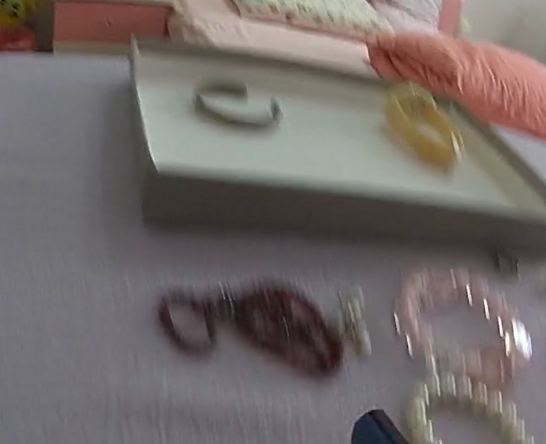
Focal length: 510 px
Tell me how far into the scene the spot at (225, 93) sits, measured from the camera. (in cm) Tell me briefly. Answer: Seen from the camera, the spot at (225, 93) lies at a depth of 41 centimetres.
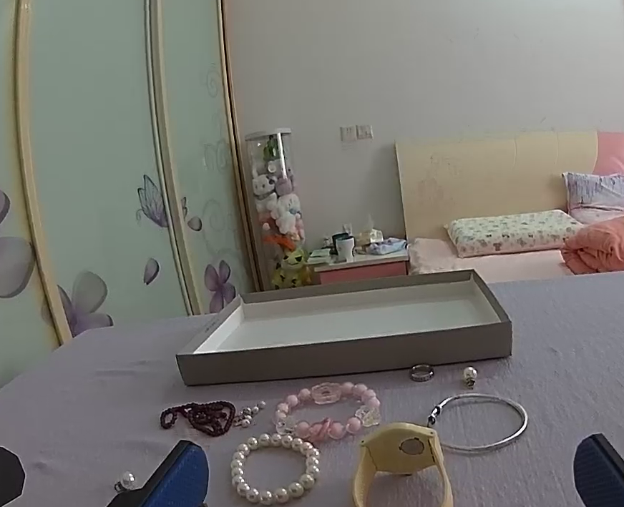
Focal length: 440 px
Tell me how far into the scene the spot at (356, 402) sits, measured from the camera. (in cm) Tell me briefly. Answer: Seen from the camera, the spot at (356, 402) lies at a depth of 35 centimetres.
